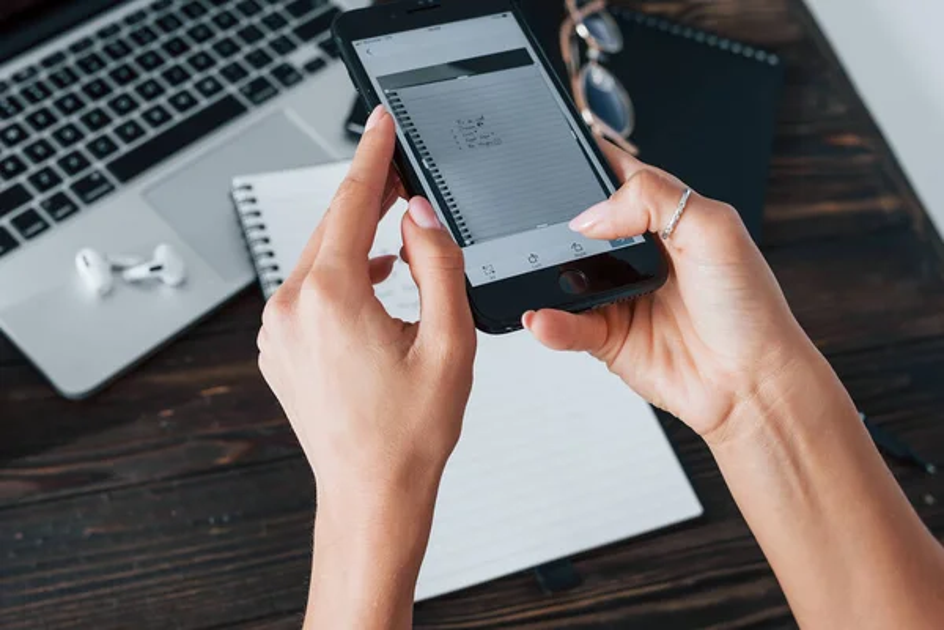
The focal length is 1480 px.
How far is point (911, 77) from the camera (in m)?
0.871
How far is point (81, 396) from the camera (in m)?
0.700
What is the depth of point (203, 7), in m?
0.812
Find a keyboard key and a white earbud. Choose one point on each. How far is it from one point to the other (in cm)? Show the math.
Keyboard key: at (177, 139), depth ~ 77.2 cm
White earbud: at (159, 268), depth ~ 71.7 cm
Offset in the image plane ~ 6.9 cm
Depth offset = 77.2 - 71.7 = 5.5 cm
Straight-line distance = sqrt(offset in the image plane**2 + depth offset**2) = sqrt(6.9**2 + 5.5**2) = 8.8 cm
